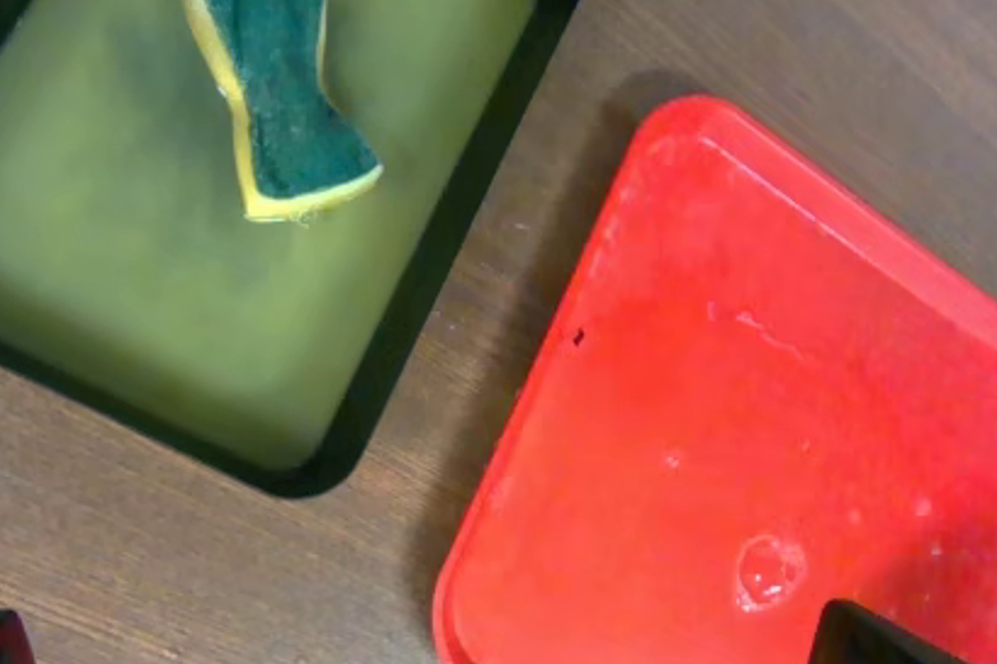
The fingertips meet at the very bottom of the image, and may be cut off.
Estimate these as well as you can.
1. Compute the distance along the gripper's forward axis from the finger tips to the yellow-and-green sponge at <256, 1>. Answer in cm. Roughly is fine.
25 centimeters.
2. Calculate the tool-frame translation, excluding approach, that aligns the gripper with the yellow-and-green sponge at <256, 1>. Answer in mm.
Left by 63 millimeters and up by 67 millimeters.
